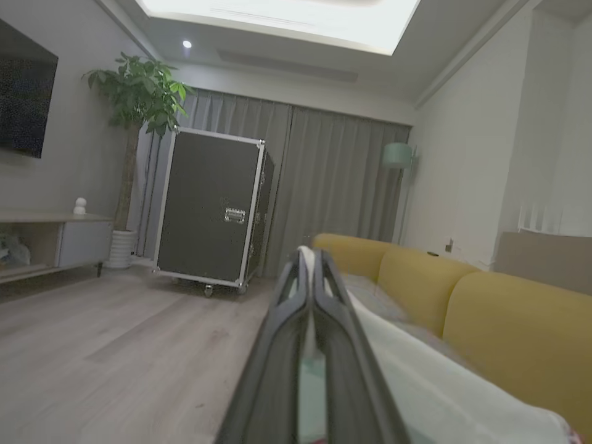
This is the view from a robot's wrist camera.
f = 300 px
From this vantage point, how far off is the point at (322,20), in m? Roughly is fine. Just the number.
2.57
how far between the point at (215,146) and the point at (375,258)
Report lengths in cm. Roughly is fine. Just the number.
162
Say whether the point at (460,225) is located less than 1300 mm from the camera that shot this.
no
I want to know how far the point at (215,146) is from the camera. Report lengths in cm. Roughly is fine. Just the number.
240
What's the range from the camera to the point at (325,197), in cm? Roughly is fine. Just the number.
354
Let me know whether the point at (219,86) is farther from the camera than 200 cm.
yes
